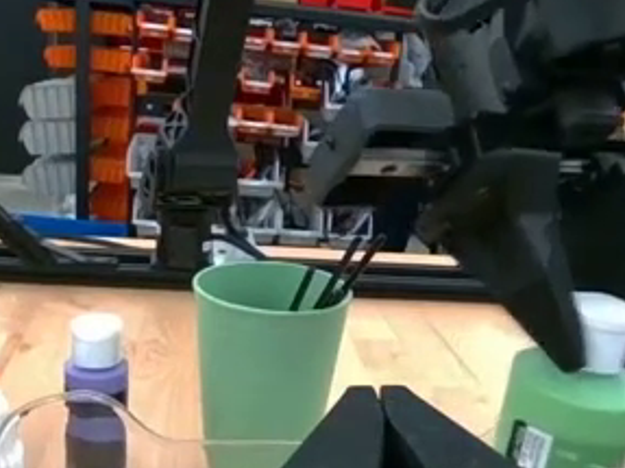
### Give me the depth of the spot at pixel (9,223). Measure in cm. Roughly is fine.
~69 cm

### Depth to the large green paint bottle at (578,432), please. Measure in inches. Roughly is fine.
~10 in

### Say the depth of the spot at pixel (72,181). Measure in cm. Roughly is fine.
~266 cm

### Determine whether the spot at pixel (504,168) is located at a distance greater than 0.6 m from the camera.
no

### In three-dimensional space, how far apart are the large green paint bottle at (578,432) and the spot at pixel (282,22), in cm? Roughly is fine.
~207 cm

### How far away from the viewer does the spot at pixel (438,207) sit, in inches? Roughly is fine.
~11 in

